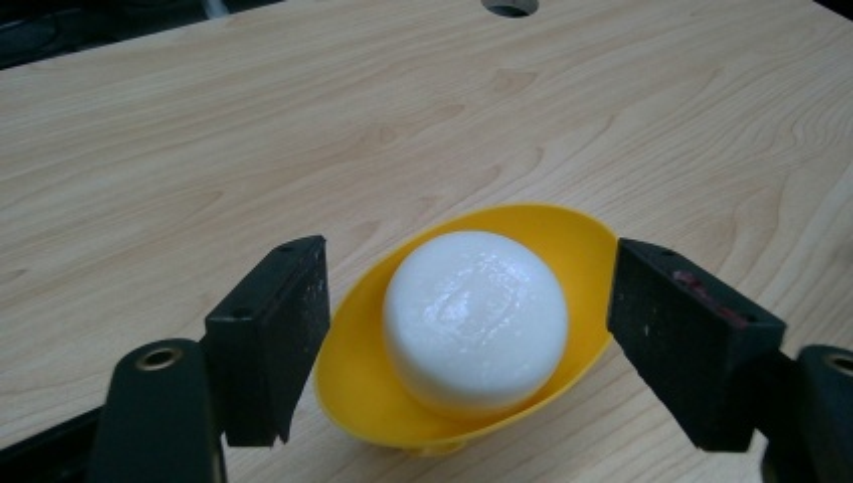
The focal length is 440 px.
**depth of the slick white ball at [475, 318]
1. 26.4 cm
2. 14.4 cm**
2

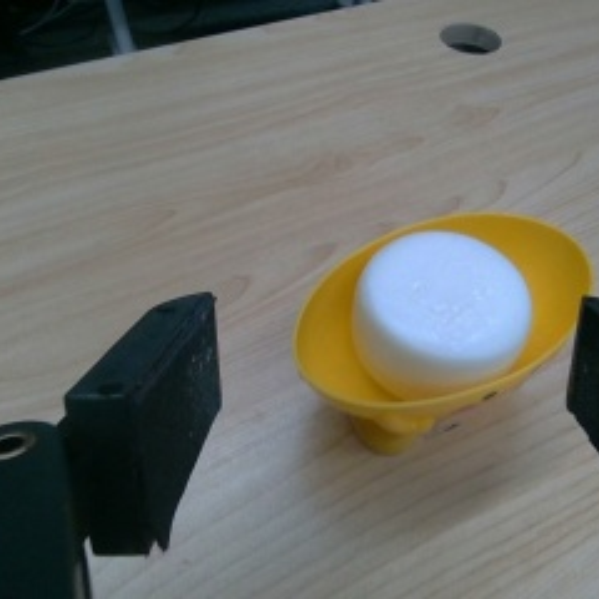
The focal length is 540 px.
**depth of the white puck at [443, 310]
1. 35.6 cm
2. 18.9 cm
3. 126.4 cm
4. 67.1 cm**
2

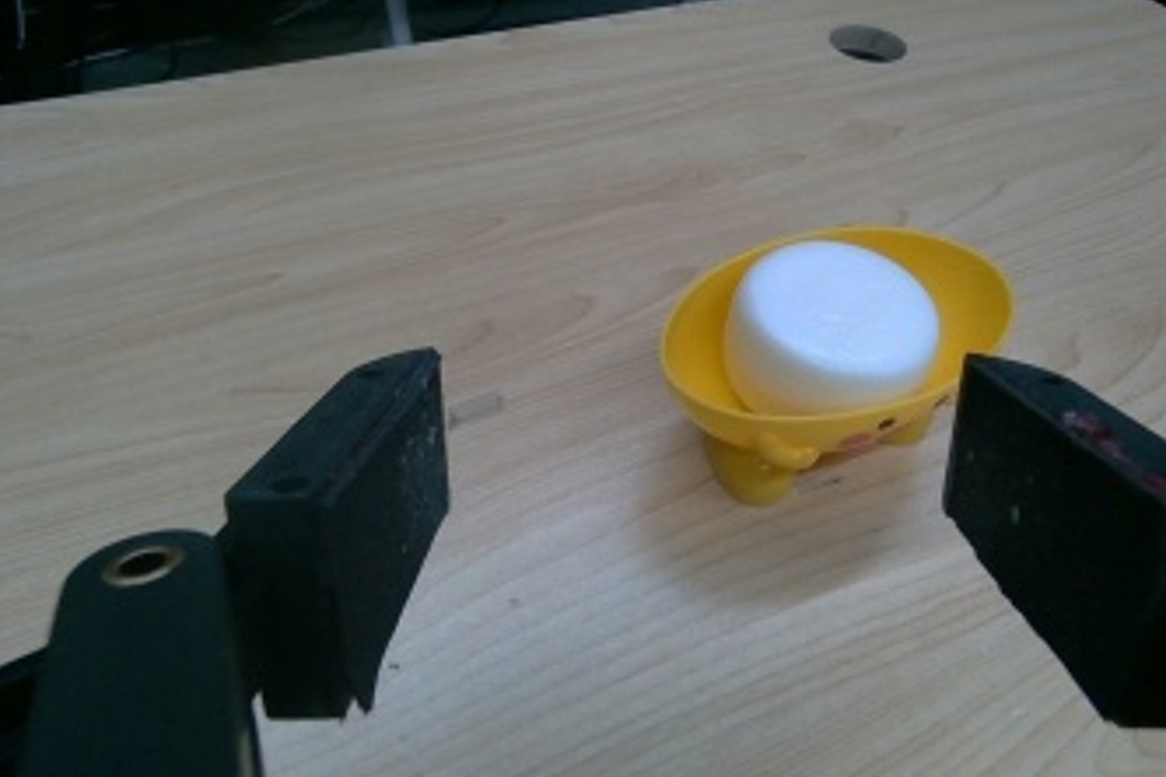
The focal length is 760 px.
**depth of the bowl at [968, 306]
1. 79.2 cm
2. 137.3 cm
3. 26.3 cm
4. 45.6 cm**
3

